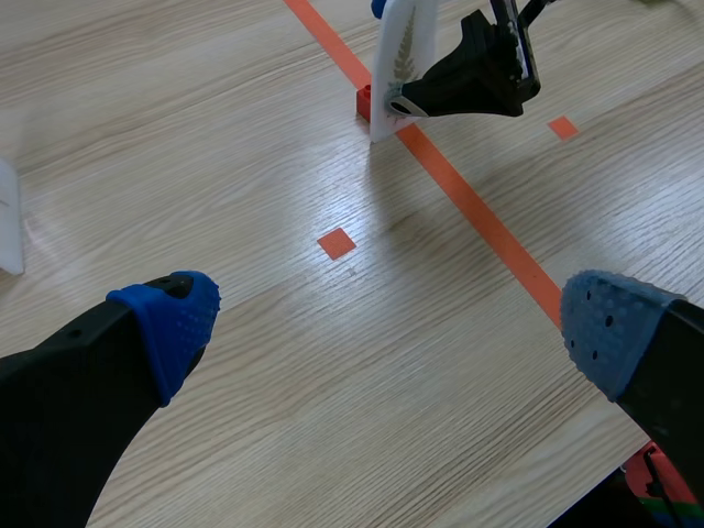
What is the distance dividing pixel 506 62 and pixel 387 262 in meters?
0.137

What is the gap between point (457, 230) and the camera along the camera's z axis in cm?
30.2

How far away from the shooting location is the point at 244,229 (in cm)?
29.9

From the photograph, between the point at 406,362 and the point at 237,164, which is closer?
the point at 406,362

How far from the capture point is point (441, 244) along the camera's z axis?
297 mm

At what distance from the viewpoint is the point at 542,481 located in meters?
0.241

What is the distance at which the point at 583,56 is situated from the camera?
0.368 meters

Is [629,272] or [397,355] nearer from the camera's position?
[397,355]

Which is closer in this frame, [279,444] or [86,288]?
[279,444]

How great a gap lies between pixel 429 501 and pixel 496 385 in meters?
0.077

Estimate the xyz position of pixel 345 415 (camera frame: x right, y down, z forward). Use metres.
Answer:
(-0.006, 0.084, 0.253)

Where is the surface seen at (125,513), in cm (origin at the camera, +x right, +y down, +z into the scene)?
(-12.4, 13.0, 23.0)

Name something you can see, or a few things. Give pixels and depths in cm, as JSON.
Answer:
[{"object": "fern plaque", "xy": [395, 66], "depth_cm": 25.8}]

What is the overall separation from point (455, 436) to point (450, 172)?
184 mm

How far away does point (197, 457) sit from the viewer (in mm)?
242

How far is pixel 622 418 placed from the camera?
0.832ft

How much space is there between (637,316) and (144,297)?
98 mm

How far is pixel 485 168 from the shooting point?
0.322 metres
